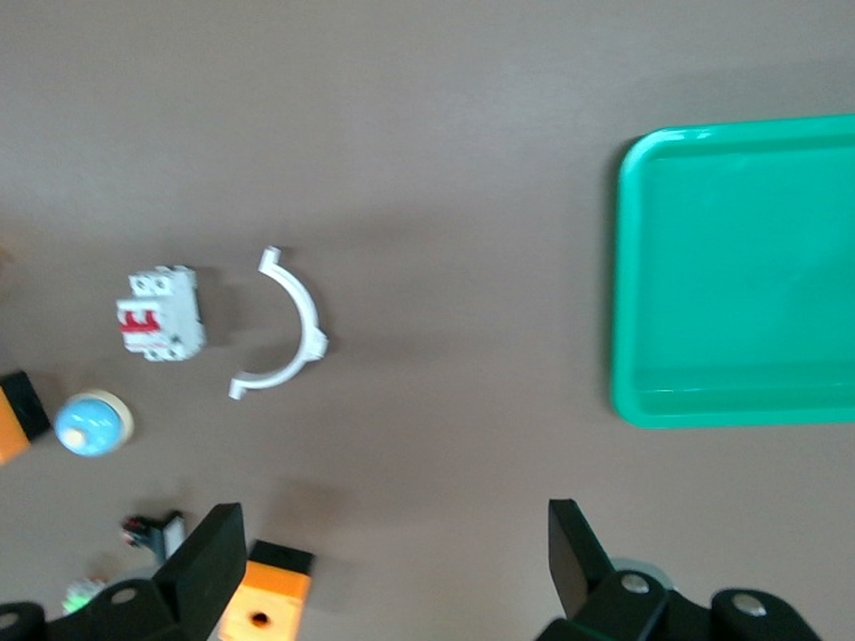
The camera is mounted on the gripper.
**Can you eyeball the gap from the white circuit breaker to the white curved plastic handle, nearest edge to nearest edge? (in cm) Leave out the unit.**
4

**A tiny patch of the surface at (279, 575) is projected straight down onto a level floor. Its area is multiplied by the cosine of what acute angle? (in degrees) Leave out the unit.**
85

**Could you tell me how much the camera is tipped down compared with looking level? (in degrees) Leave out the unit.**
73

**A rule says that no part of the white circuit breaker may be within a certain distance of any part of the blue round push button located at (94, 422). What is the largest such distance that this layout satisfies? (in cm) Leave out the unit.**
9

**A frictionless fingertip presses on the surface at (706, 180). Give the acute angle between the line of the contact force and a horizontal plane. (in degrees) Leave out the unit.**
90

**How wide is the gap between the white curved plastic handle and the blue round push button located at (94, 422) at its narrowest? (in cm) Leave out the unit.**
11

